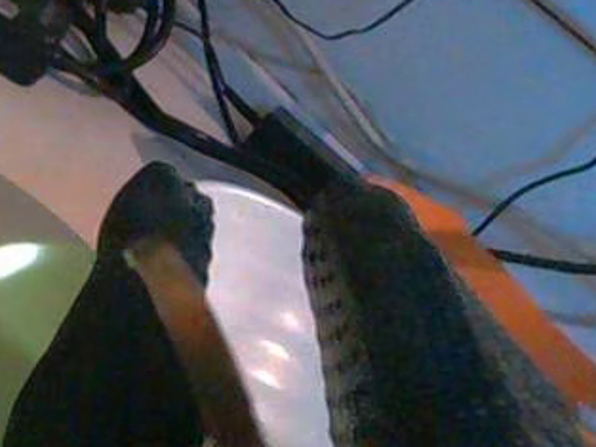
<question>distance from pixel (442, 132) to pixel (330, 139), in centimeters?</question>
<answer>7.7 cm</answer>
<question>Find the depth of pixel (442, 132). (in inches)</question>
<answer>21.6 in</answer>
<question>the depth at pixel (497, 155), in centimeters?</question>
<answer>54.1 cm</answer>
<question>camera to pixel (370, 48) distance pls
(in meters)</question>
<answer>0.553 m</answer>
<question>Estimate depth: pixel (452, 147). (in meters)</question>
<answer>0.547 m</answer>
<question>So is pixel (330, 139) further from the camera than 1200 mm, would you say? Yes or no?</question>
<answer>No</answer>
